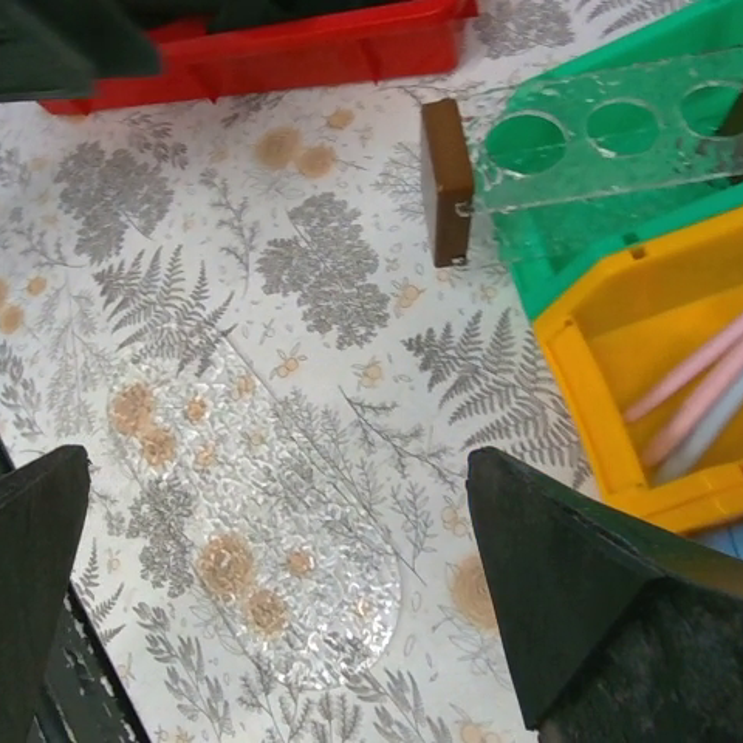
Is the yellow bin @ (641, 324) within a radius of 25 cm around the gripper fingertips?
Answer:
No.
